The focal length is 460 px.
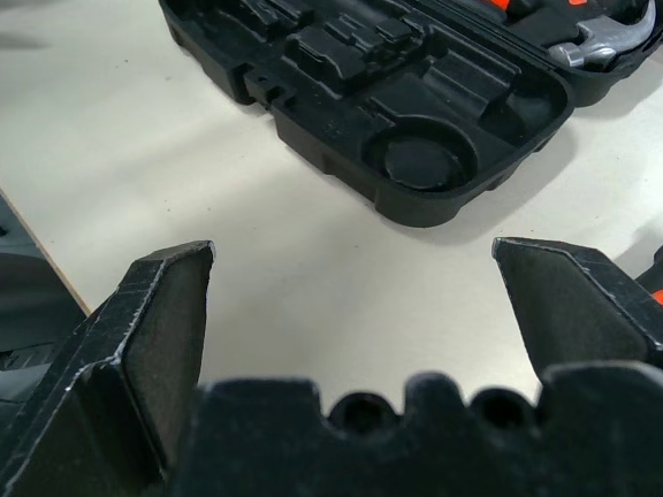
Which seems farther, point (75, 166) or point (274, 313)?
point (75, 166)

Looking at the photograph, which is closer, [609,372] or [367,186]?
[609,372]

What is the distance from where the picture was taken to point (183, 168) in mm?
233

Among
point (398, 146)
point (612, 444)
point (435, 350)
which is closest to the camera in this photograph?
point (612, 444)

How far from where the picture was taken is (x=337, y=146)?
22.0 centimetres

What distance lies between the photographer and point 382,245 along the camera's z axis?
211 mm

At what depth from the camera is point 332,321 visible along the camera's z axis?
0.19 meters

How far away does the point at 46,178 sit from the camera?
0.23 metres

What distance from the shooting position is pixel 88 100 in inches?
10.16

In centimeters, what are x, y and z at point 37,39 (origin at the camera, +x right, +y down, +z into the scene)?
(-19.2, -13.7, 28.8)

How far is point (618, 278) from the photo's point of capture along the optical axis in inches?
2.72

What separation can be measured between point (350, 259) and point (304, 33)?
0.15 meters

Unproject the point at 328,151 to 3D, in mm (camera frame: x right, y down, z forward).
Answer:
(-1, -48, 221)

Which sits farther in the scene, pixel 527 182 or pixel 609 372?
pixel 527 182

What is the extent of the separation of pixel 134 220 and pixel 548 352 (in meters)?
0.19

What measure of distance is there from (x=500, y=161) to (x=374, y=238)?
0.233 ft

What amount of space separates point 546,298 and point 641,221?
179 mm

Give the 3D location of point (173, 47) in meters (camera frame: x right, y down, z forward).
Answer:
(-0.102, -0.130, 0.287)

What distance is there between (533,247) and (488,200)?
149 millimetres

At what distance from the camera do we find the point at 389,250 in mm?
210

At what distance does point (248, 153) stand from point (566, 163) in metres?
0.17

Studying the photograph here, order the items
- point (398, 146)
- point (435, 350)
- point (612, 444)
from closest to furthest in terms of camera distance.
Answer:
point (612, 444) < point (435, 350) < point (398, 146)

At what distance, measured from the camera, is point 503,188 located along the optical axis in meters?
0.23
